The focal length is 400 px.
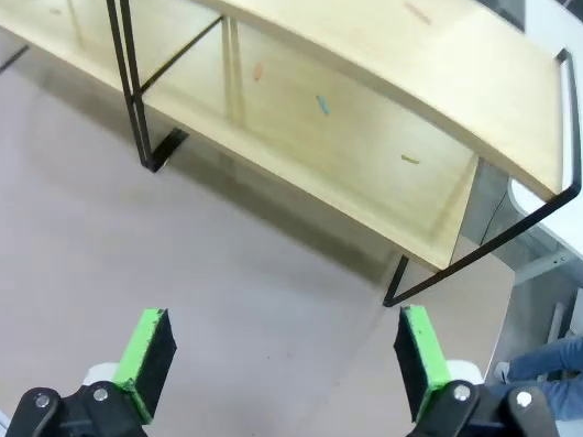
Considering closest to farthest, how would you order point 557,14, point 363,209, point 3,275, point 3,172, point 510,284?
point 363,209, point 3,275, point 3,172, point 510,284, point 557,14

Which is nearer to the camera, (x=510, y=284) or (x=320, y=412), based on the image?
(x=320, y=412)

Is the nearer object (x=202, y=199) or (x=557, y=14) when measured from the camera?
(x=202, y=199)

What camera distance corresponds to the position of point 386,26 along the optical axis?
11.21 inches

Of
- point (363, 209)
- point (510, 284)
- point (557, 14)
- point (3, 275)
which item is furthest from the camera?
point (557, 14)

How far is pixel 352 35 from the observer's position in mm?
271

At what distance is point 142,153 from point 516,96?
46.3 cm

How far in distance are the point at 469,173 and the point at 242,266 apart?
326mm

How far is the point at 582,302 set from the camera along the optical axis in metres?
1.254

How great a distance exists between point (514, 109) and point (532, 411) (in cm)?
27.2

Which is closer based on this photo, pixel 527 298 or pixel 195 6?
pixel 195 6

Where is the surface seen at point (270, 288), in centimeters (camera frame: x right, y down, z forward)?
(-2.9, 9.5, 53.2)

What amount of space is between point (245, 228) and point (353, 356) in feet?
0.763

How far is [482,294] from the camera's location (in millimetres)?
589

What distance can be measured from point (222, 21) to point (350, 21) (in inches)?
11.56

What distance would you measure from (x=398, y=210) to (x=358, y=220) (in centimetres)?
5.2

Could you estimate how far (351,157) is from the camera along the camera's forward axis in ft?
1.459

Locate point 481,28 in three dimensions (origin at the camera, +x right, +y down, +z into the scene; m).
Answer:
(0.183, -0.180, 0.321)

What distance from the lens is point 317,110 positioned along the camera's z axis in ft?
1.524

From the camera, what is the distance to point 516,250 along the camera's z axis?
1.332m

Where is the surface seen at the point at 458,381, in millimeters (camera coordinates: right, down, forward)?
(45, 44, 95)

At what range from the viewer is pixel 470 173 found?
0.479 metres

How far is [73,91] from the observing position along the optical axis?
59.4 cm
